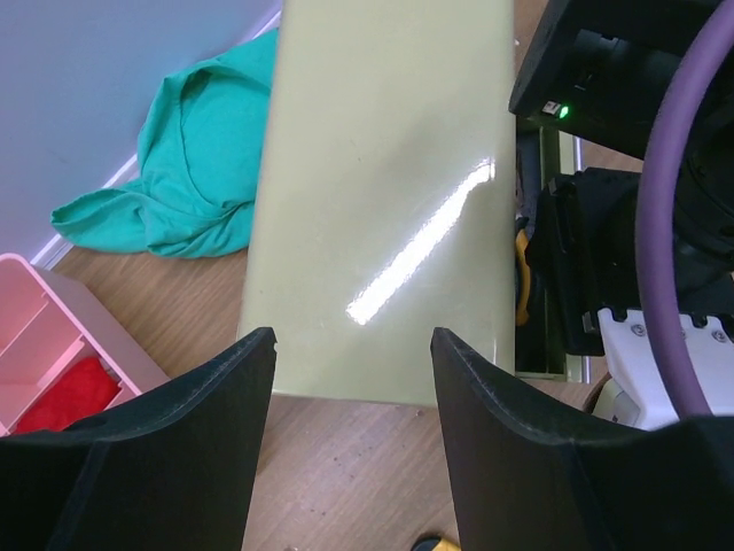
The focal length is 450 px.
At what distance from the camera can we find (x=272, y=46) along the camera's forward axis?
0.497 metres

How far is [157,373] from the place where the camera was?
1.414 ft

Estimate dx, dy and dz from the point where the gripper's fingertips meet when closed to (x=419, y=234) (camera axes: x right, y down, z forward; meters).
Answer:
(0.033, -0.044, 0.093)

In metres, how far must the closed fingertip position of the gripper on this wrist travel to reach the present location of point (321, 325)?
0.088

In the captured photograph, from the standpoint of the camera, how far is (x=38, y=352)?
0.443 meters

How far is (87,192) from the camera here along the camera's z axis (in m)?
0.503

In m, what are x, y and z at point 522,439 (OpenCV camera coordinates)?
(0.021, 0.022, 0.062)

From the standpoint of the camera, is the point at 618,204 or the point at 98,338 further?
the point at 98,338

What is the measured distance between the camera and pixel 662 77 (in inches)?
5.31

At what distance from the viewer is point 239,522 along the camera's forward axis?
0.363ft

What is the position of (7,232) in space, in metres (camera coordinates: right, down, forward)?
(-0.376, -0.050, 0.461)

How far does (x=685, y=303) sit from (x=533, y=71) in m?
0.137

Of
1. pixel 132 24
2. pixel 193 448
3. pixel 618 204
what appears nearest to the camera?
pixel 193 448

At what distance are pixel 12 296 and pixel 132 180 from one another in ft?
0.542

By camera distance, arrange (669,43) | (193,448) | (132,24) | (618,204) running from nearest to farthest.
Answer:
(193,448) < (669,43) < (618,204) < (132,24)

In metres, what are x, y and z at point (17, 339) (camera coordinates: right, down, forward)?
(-0.330, 0.054, 0.415)

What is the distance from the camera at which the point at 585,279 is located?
21.6cm

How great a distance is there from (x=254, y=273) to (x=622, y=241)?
0.185m

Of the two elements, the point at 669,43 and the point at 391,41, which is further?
the point at 391,41

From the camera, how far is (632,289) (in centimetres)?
20.7

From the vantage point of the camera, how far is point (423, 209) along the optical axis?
0.245m

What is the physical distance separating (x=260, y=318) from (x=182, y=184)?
0.884ft

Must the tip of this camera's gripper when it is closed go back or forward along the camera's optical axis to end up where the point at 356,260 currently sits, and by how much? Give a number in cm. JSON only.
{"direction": "forward", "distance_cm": 9.2}

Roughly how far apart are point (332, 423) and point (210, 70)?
1.236ft

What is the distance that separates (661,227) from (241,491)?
11.9 centimetres

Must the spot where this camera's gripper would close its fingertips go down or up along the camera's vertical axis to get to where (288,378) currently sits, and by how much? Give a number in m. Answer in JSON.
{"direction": "down", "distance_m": 0.031}
